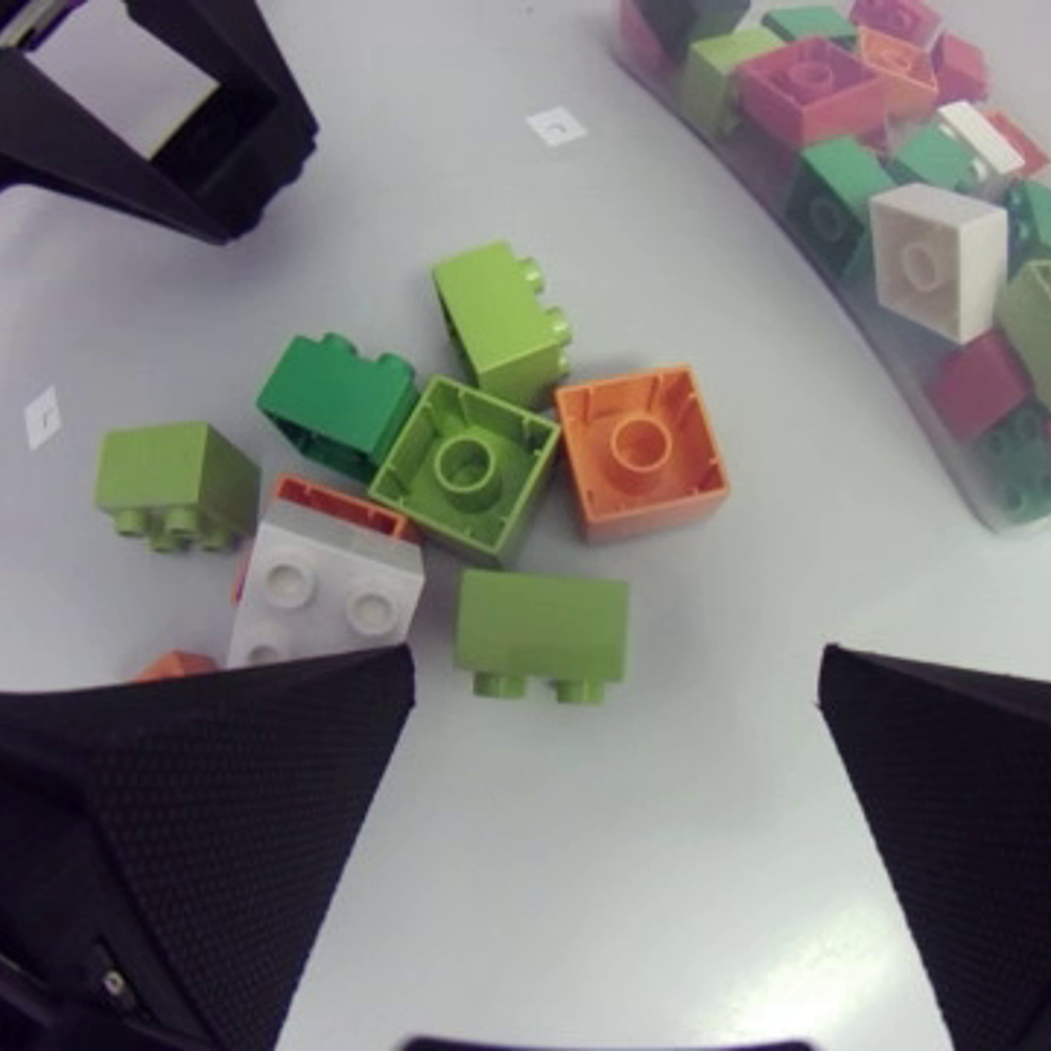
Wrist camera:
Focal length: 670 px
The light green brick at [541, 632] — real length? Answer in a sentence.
Measured end to end, the light green brick at [541, 632] is approximately 3.2 cm.
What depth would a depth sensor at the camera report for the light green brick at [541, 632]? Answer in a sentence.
Measured from the camera, the light green brick at [541, 632] is 11.9 cm away.
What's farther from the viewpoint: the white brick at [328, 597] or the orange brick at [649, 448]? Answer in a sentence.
When the white brick at [328, 597] and the orange brick at [649, 448] are compared by camera distance, the farther is the orange brick.
